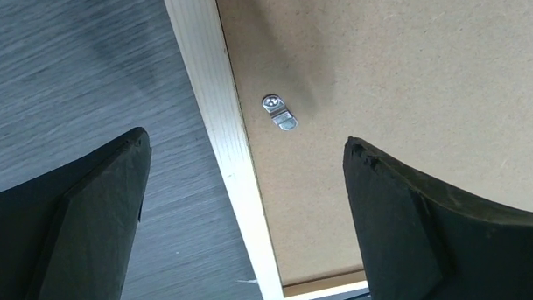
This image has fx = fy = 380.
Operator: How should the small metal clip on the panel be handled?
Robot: Grip it gently by its sides and avoid forcing it, so that neither it nor the panel is damaged.
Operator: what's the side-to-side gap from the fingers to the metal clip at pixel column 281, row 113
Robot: 1.6 cm right
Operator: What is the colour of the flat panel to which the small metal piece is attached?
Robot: Light brown
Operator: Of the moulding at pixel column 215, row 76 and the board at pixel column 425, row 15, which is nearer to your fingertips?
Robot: the moulding
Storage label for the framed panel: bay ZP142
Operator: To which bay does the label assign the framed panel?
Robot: Bay ZP142
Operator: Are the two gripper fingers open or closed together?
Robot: Open, with a gap between them
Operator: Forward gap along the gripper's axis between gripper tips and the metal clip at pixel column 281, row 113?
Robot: 2.4 cm
